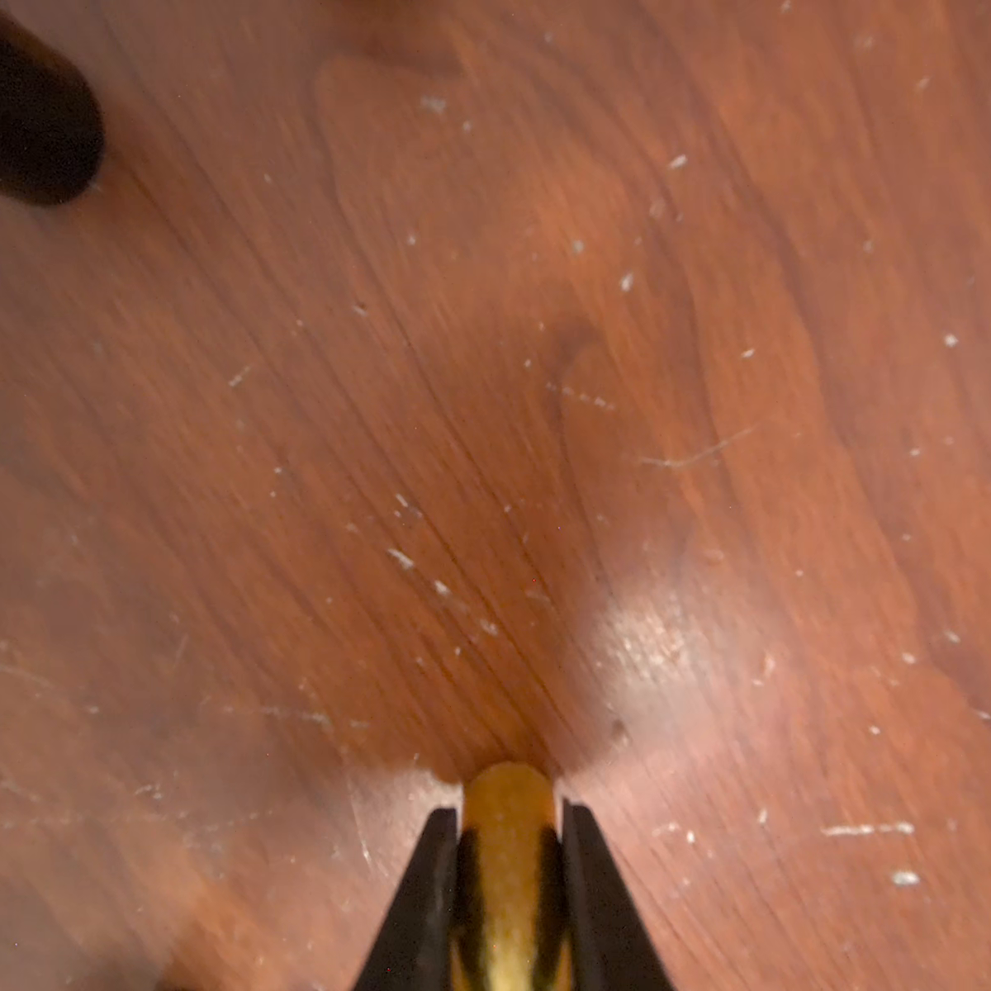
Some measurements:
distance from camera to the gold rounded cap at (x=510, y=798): 3.6 inches.
